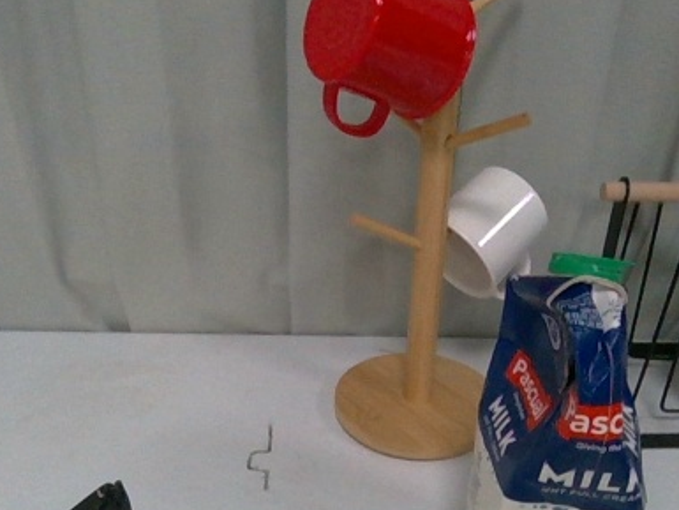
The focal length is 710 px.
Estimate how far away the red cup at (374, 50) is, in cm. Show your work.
Actual size ≈ 8.9 cm
Edges: (305, 25), (461, 82)
Apparent size = √((461 − 305)² + (82 − 25)²) = 166 px
Depth = focal length × actual size / apparent size = 710 × 8.9 / 166 = 38.1 cm
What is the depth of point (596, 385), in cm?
26.5
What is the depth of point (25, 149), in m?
0.519
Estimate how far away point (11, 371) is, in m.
0.581
